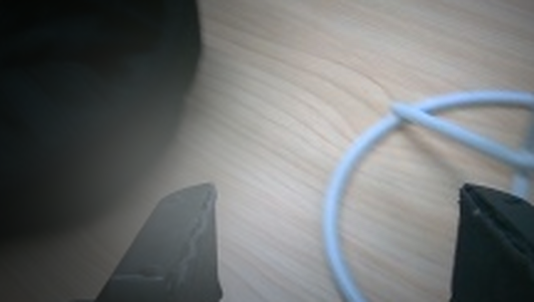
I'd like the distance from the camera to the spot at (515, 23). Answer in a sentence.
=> The z-distance from the camera to the spot at (515, 23) is 27.4 cm.
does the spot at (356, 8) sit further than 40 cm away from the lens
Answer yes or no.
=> No.
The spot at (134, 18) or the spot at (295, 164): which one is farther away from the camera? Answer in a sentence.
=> Of the two, the spot at (134, 18) and the spot at (295, 164), the farther is the spot at (134, 18).
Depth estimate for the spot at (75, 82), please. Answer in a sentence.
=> The camera is separated from the spot at (75, 82) by 25.1 cm.
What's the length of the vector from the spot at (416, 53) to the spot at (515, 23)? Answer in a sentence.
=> The Euclidean distance from the spot at (416, 53) to the spot at (515, 23) measures 5.5 cm.
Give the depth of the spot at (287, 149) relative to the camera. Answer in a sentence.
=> From the viewpoint of this photo, the spot at (287, 149) is 23.7 cm away.
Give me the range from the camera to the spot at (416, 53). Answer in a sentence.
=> The camera sees the spot at (416, 53) at a depth of 27.0 cm.
